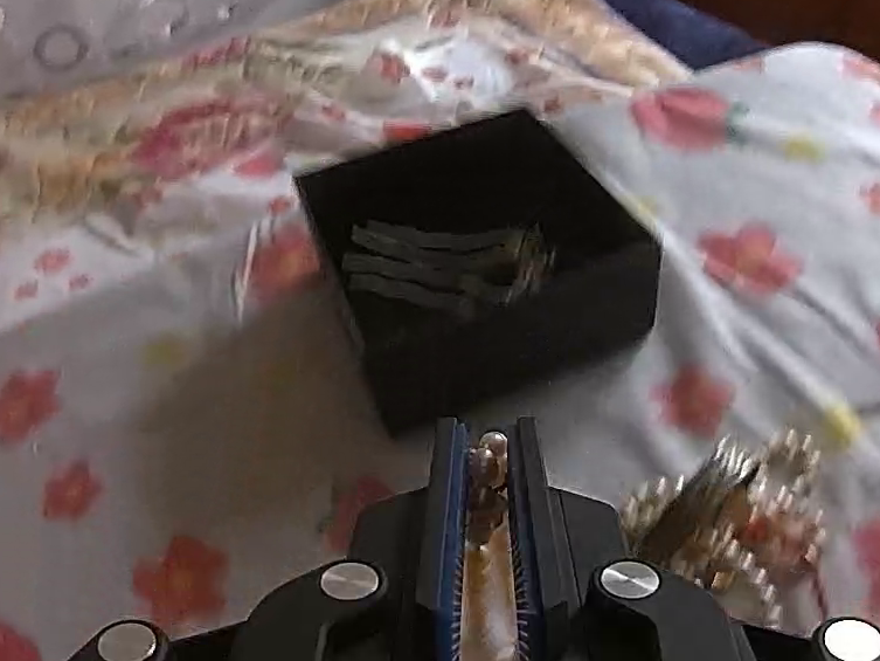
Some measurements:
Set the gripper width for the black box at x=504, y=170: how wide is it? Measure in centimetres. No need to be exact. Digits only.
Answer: 14
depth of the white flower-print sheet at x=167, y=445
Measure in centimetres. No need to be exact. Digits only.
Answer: 30
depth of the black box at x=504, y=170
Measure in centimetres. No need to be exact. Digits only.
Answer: 38
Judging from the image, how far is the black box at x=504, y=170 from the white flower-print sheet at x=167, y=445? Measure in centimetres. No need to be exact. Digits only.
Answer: 22
